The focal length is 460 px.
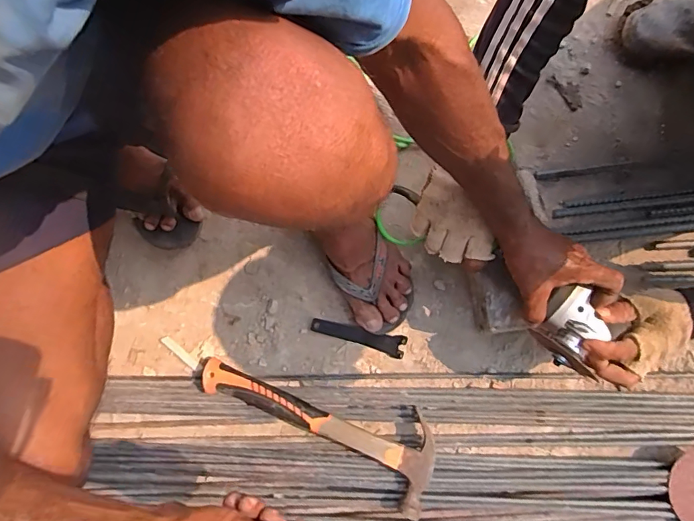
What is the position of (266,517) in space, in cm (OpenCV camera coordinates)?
(-6.7, 21.6, 40.1)

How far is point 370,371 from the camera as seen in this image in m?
0.662

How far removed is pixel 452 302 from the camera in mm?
664

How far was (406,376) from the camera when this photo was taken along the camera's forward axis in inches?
25.89

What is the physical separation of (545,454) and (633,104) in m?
0.561

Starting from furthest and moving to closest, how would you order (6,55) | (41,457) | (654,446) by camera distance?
(654,446), (41,457), (6,55)

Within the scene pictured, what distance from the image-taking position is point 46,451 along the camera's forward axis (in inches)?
15.53

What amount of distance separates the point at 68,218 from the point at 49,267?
0.048 m

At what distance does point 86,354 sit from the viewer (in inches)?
17.21

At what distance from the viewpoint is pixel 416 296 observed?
677 mm

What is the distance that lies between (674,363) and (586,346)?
0.255 metres

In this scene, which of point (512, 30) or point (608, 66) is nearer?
point (512, 30)

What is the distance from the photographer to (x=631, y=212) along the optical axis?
2.186ft

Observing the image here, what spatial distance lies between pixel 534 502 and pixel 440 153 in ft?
1.593

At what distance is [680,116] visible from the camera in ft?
2.266

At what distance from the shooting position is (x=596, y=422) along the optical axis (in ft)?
2.050

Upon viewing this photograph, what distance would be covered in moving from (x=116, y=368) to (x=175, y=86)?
59.0 centimetres

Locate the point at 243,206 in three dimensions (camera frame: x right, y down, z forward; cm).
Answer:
(-5.0, -2.7, 22.6)

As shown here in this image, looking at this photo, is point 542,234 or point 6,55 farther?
point 542,234

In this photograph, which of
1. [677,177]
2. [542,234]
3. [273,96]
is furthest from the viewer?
[677,177]

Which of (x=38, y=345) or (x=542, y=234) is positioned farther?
(x=542, y=234)

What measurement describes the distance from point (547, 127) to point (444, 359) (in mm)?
408

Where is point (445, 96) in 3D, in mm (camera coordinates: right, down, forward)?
(78, -129, 350)
